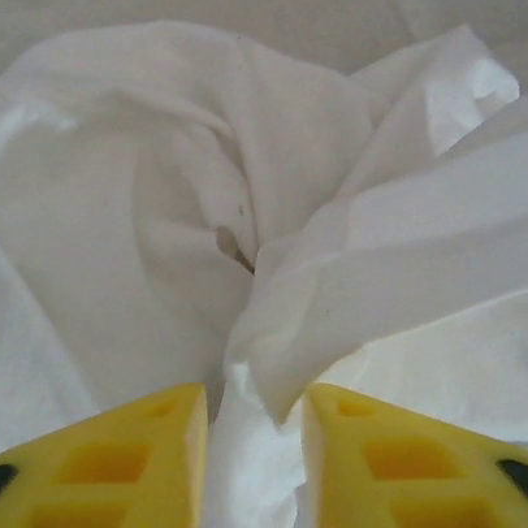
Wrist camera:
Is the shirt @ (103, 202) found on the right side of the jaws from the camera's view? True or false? false
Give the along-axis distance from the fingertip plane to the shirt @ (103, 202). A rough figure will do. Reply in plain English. Around 111mm forward.
